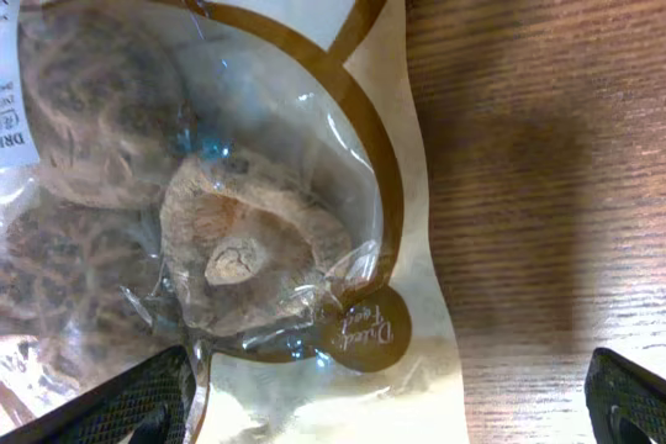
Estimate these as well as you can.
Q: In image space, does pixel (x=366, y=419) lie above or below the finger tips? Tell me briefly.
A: Pixel (x=366, y=419) appears below the finger tips in the picture.
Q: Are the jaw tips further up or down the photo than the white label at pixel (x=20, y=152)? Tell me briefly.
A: The jaw tips are further down in the photo.
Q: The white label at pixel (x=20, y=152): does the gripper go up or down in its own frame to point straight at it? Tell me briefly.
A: Move up.
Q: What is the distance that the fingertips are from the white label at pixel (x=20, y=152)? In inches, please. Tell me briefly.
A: Something like 3.6 in.
